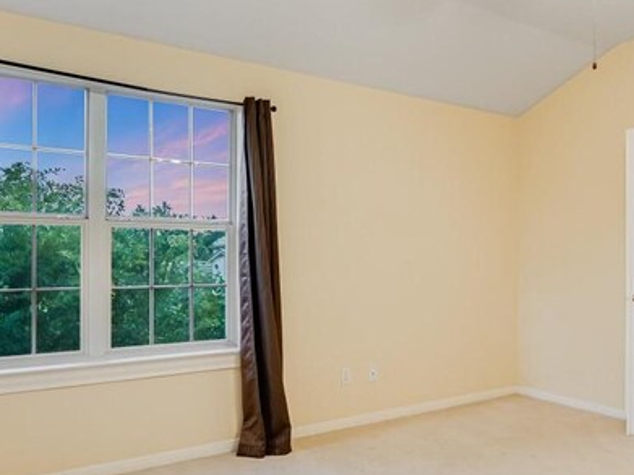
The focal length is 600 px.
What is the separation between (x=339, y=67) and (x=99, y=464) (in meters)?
2.90

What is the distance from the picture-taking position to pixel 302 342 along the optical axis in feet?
13.6

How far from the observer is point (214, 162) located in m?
4.05

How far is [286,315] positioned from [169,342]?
2.49 feet

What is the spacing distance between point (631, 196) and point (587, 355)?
136 cm

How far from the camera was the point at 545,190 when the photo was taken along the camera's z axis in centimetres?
499

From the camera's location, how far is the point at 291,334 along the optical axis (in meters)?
4.09

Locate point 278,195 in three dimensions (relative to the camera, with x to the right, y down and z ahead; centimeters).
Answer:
(-25, -28, 410)

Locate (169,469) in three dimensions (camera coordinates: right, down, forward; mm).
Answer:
(-851, 1353, 3535)

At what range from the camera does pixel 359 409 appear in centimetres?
435

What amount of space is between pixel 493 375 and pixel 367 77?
2.71m

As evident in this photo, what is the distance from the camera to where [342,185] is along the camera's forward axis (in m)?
4.35

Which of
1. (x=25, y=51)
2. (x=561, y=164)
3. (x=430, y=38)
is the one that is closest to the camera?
(x=25, y=51)

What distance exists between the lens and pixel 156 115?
153 inches

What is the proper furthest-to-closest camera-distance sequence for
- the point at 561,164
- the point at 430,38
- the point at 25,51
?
the point at 561,164 > the point at 430,38 > the point at 25,51

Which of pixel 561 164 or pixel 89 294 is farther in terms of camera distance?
pixel 561 164

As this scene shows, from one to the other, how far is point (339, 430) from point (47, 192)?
2392 mm

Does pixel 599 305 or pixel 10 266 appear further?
pixel 599 305

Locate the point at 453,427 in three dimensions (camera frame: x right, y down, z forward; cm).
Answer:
(98, 137, 419)

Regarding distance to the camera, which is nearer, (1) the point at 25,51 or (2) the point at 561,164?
(1) the point at 25,51

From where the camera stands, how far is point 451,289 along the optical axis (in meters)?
4.85

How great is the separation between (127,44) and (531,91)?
310 centimetres

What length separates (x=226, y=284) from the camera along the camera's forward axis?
13.2ft
